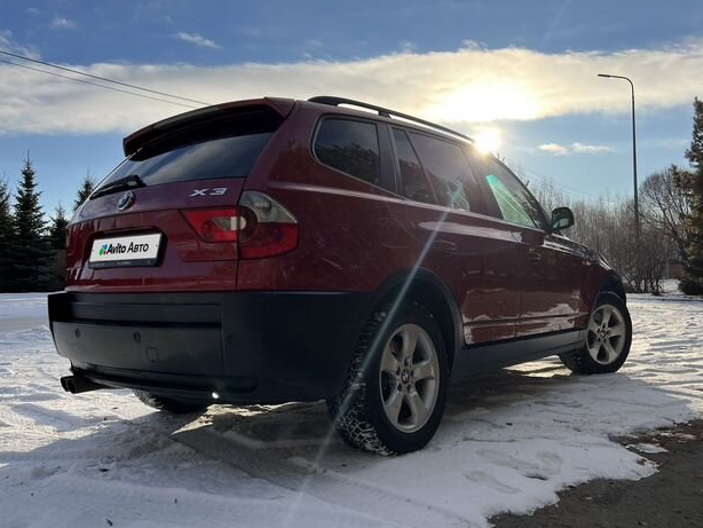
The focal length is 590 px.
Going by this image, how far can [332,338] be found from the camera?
272cm

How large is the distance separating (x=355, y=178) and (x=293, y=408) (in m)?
1.96

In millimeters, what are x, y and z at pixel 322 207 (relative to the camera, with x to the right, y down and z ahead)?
(-136, -261, 2764)

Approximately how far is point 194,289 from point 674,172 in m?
29.3

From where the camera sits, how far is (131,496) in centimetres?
259

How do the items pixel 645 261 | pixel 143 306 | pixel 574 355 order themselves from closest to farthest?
pixel 143 306 → pixel 574 355 → pixel 645 261

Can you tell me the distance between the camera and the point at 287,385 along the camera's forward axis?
8.48ft

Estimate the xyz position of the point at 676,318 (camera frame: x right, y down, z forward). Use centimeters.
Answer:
(623, 106, 1141)

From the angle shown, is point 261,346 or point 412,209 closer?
point 261,346

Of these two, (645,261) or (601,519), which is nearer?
(601,519)

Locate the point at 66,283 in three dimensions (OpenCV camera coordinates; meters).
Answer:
(-1.63, 0.11, 3.41)

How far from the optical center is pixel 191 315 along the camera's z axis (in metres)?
2.59

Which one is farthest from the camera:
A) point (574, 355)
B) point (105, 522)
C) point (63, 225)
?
point (63, 225)

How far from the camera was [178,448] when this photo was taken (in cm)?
332

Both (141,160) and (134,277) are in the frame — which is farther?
(141,160)

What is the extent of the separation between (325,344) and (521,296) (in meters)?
2.01

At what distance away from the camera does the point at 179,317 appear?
2613 mm

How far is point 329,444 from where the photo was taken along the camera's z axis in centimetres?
336

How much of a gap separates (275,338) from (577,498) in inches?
59.4

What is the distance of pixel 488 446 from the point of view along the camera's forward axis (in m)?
3.28

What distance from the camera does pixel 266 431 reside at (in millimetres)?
3653

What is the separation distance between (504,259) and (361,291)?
5.06 feet

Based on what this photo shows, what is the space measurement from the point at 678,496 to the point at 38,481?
2948 millimetres
